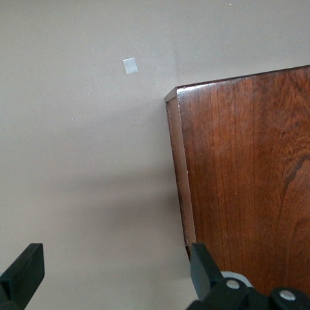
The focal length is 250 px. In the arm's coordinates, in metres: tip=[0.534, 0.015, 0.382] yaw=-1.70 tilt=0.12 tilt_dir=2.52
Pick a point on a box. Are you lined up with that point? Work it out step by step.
Box: at (260, 181)
Where the gripper would land: (138, 152)
Gap right in the image ≈ 0.171 m
Gap up in the image ≈ -0.005 m
Image right, in the arm's axes = (cos(yaw), sin(yaw)) = (cos(-1.70), sin(-1.70)) = (-0.129, -0.992)
Image up, in the arm's axes = (-sin(yaw), cos(yaw)) = (0.992, -0.129)
Move = gap right × image right + gap up × image up = 0.171 × (-0.129, -0.992) + (-0.005) × (0.992, -0.129) = (-0.027, -0.169) m
New position = tip + move = (0.534, 0.015) + (-0.027, -0.169) = (0.507, -0.154) m
Length of the move = √((-0.027)² + (-0.169)²) = 0.171 m
Lined up (within 0.02 m)? 0.171 ≥ 0.02, so no
